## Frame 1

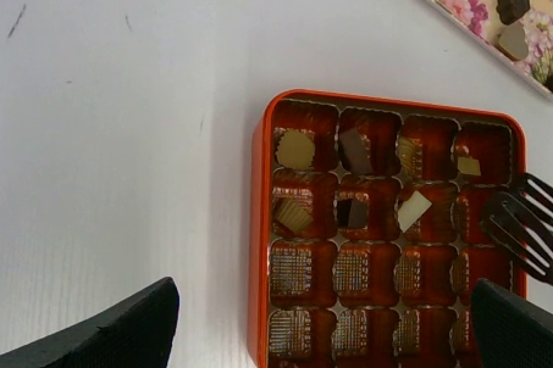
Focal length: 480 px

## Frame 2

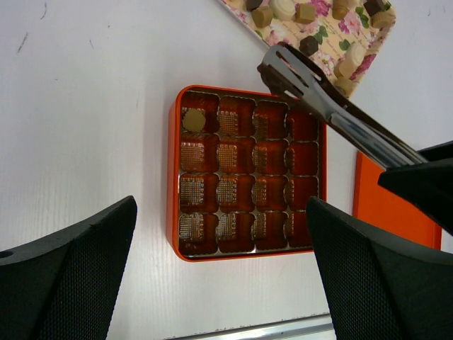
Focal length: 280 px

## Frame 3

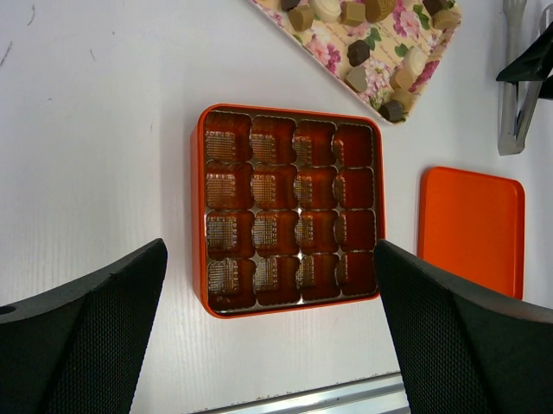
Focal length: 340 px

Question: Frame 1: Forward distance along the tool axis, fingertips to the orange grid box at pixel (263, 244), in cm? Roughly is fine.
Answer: 10 cm ahead.

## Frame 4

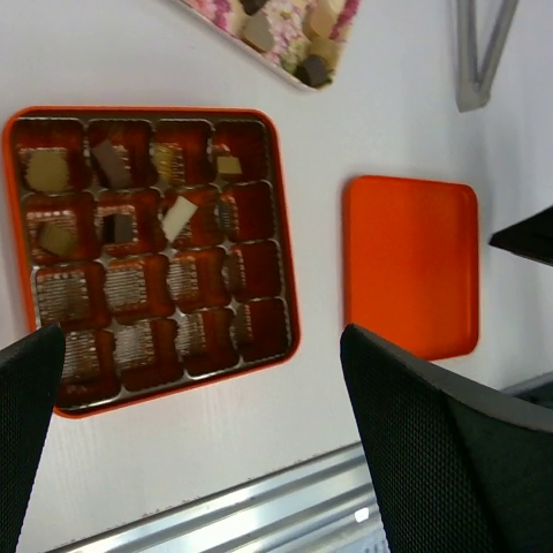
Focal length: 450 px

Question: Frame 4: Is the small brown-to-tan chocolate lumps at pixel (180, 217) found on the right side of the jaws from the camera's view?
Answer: No

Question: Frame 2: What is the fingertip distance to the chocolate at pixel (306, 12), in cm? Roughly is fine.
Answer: approx 34 cm

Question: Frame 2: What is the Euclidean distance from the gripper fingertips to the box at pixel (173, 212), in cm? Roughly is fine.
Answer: 14 cm.

